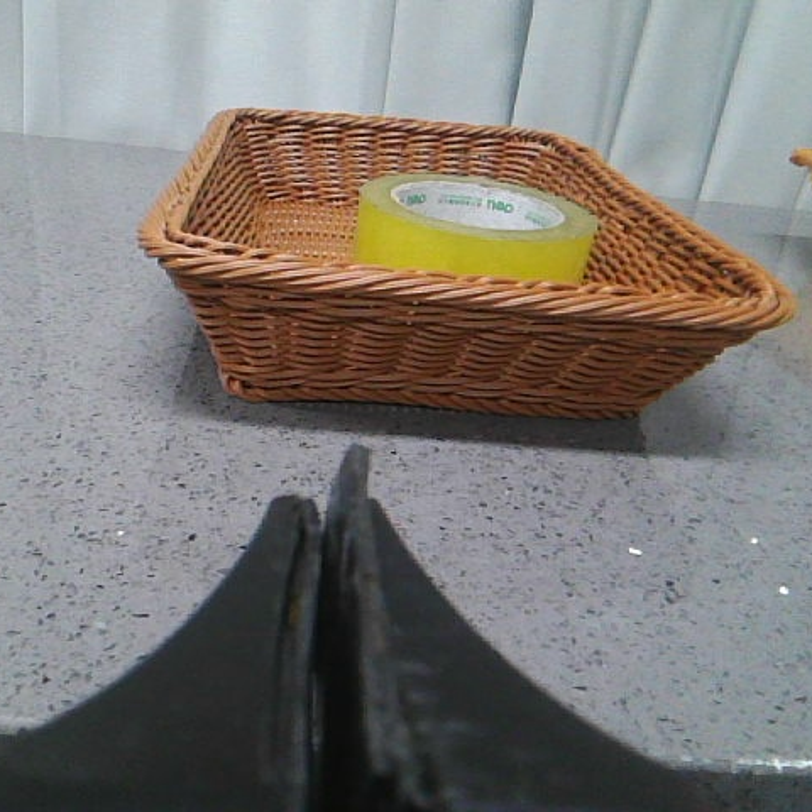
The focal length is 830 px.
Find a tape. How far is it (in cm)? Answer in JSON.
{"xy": [555, 237], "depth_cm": 35.2}
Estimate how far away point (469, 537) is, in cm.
26.2
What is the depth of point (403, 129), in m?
0.58
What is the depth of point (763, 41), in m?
0.72
